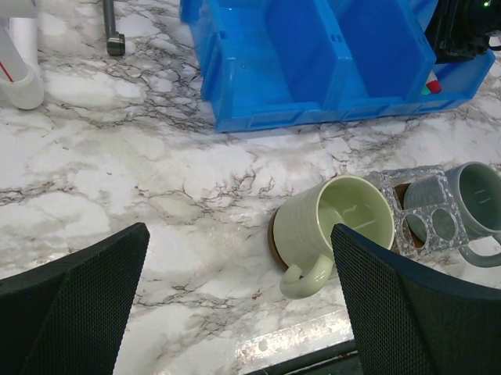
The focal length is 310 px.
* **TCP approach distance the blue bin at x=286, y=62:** 363 millimeters
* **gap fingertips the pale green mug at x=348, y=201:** 231 millimeters
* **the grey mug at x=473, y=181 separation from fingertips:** 390 millimeters
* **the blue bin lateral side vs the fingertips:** right
